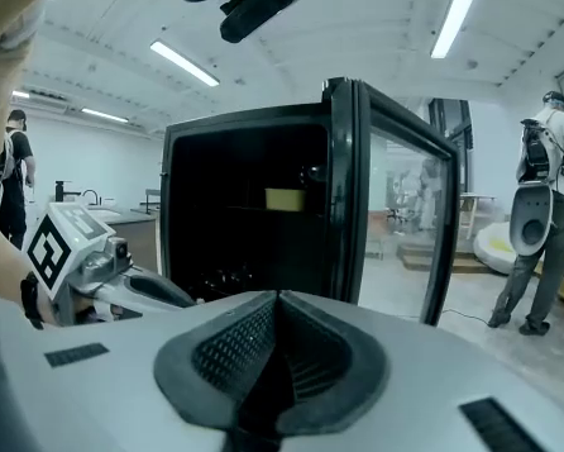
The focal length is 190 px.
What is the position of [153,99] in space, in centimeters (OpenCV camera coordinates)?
(-248.2, -230.9, 269.5)

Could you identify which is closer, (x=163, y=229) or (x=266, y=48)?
(x=163, y=229)

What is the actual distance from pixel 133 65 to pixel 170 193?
3.100m

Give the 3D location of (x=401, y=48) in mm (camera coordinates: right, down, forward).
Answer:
(1672, -2355, 1641)

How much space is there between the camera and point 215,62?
2021 mm

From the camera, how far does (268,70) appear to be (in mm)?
2318

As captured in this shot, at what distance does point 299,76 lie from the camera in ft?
8.244

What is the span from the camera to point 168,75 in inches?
83.53

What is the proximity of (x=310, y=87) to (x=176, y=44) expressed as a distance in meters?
2.305

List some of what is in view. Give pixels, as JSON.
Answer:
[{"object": "yellow label", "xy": [283, 199]}, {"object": "dark fridge", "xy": [244, 209]}]

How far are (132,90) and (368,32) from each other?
12.536ft

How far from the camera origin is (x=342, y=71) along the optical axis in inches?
91.96

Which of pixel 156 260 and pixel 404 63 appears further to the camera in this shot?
pixel 404 63

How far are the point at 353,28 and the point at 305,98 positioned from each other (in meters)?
1.832

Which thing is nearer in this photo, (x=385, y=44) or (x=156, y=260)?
(x=156, y=260)

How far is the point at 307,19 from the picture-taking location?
135.7cm

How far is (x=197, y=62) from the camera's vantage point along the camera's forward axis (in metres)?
1.965

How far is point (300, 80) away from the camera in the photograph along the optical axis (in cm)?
261.9
